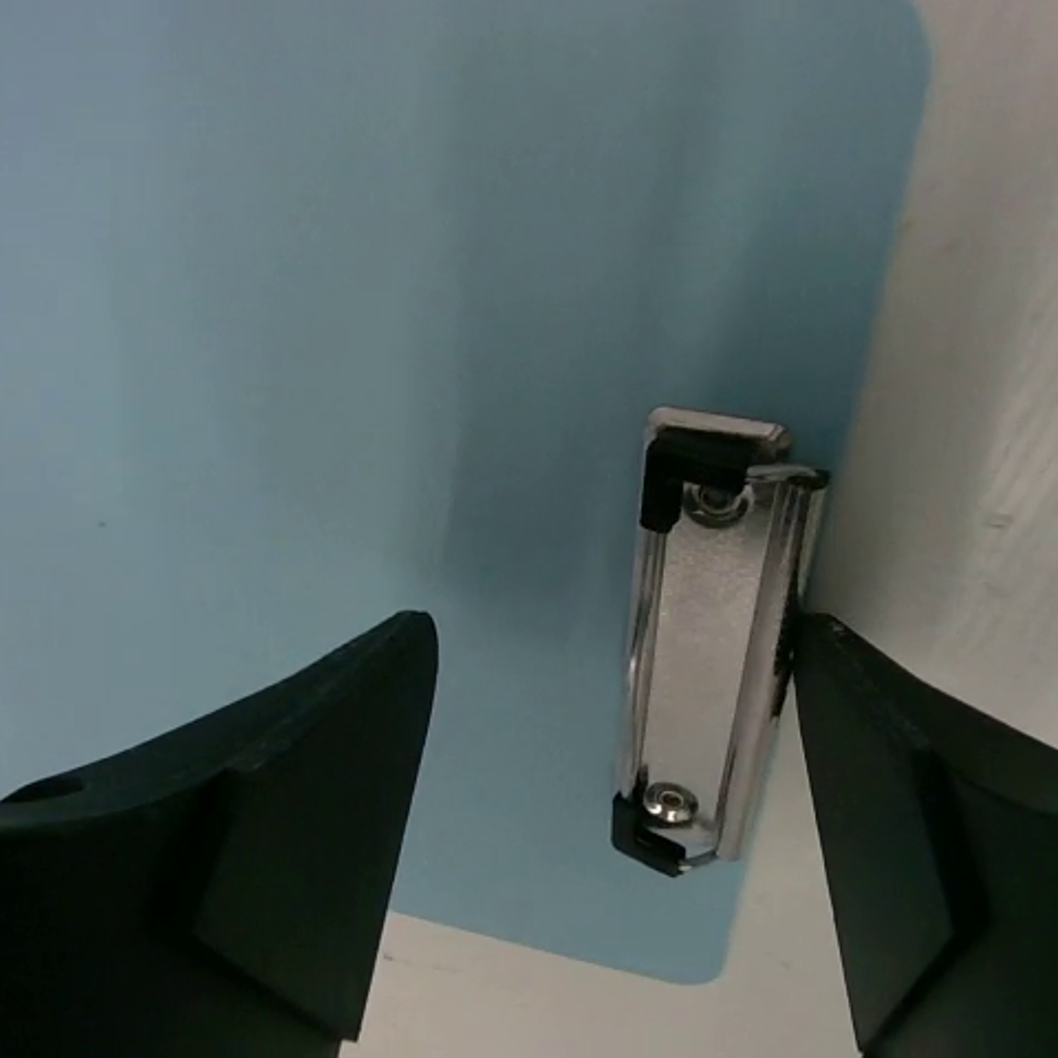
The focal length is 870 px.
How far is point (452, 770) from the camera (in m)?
0.196
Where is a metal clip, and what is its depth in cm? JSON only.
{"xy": [730, 512], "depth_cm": 13.1}
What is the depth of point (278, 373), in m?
0.150
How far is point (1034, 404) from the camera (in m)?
0.126
